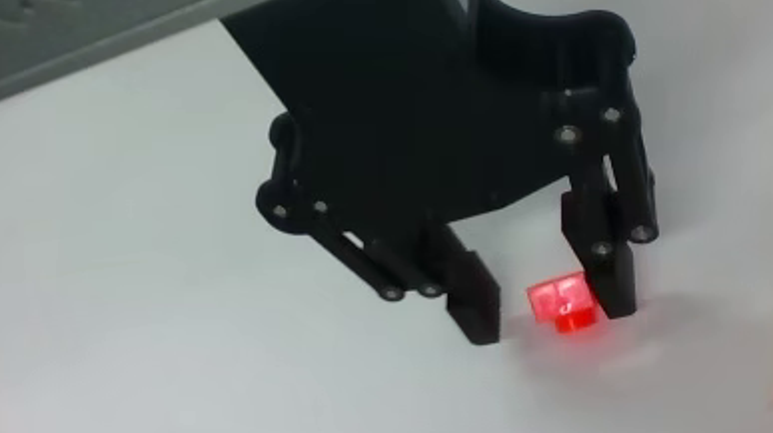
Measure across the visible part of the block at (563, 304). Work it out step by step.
Actual size: about 1.5 cm
Edges: (556, 277), (571, 333)
Size in the image = sqrt((571 - 556)^2 + (333 - 277)^2) = 58 px
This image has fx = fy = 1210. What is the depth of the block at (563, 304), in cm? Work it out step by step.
Distance = focal length * actual size / size in the image = 1210 * 1.5 / 58 = 31.3 cm
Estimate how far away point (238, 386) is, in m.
0.357
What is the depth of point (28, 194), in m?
0.459
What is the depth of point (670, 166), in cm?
32.6
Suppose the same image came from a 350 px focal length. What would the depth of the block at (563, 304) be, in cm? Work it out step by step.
Distance = focal length * actual size / size in the image = 350 * 1.5 / 58 = 9.1 cm
